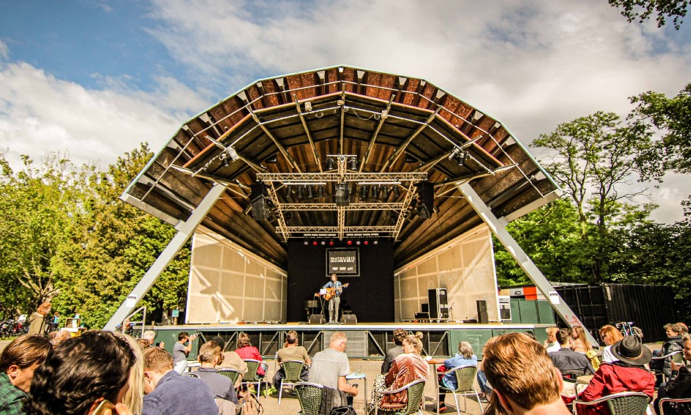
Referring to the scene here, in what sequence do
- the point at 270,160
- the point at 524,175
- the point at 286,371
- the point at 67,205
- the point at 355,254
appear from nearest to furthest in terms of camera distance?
the point at 286,371 < the point at 524,175 < the point at 270,160 < the point at 355,254 < the point at 67,205

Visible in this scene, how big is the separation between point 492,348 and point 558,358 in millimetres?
4021

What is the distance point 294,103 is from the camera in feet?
32.3

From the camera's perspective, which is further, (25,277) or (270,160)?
(25,277)

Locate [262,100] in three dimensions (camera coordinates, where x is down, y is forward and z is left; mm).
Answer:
(-2710, 9924, 2097)

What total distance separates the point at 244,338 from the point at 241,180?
6.87 meters

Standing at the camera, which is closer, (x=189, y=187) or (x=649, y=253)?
(x=189, y=187)

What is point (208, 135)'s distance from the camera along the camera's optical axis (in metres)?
10.2

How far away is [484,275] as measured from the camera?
1349 centimetres

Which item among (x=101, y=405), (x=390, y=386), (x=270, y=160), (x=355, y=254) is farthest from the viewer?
(x=355, y=254)

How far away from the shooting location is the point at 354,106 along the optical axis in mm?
10351

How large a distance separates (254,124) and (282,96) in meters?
1.07

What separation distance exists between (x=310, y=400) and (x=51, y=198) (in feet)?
96.2

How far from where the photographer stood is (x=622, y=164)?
22067 millimetres

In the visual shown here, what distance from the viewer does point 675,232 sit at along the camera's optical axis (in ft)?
64.6

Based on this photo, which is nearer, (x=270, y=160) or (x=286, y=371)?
(x=286, y=371)

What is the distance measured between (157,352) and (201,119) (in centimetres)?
812

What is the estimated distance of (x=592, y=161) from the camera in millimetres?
22619

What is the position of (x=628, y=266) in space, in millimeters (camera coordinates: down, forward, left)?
(3080, 20822, -14757)

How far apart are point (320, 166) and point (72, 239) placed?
53.1ft

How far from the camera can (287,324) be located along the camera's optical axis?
11241mm

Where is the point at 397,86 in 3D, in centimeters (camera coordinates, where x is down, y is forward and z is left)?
(-296, 967, -127)

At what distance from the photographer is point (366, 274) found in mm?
17743
